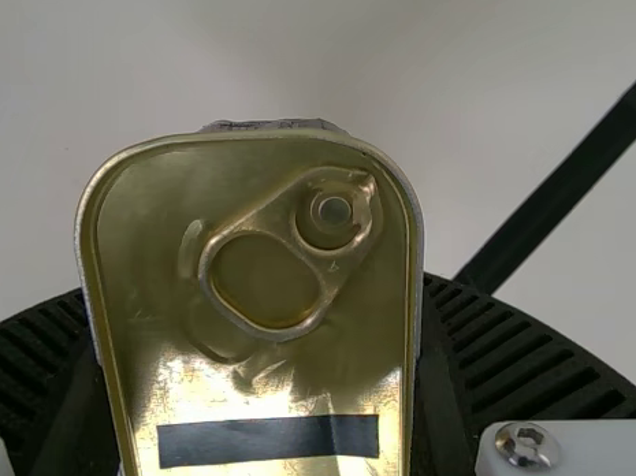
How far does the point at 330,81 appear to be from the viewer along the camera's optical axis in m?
0.23

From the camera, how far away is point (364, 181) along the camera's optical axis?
0.08 m

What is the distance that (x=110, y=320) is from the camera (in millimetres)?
86

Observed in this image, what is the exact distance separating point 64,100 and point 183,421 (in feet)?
0.61

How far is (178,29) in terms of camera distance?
0.744 feet

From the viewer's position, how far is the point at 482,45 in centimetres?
23.2

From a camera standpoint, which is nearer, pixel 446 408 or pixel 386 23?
pixel 446 408

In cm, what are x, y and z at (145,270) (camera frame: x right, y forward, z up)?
(-2.7, 8.5, -0.5)

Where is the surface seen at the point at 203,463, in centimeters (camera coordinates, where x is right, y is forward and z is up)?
(-2.0, 9.1, -3.9)

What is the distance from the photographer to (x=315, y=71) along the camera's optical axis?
0.23 meters

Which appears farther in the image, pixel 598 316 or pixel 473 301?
pixel 598 316

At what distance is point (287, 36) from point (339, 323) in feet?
0.57

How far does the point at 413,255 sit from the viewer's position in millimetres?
86

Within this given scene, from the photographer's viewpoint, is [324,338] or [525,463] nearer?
[525,463]

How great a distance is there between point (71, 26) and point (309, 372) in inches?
8.00

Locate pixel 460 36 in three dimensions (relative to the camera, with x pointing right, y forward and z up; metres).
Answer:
(0.061, 0.232, 0.086)

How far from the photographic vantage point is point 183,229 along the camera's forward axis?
0.275 ft

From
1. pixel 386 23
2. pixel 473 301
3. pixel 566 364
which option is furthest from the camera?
pixel 386 23

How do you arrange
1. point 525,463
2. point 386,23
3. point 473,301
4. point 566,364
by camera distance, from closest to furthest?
1. point 525,463
2. point 566,364
3. point 473,301
4. point 386,23

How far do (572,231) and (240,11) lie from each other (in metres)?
0.18

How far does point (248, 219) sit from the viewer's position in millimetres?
84

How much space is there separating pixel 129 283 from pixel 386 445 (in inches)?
2.01

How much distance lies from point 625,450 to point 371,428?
40mm
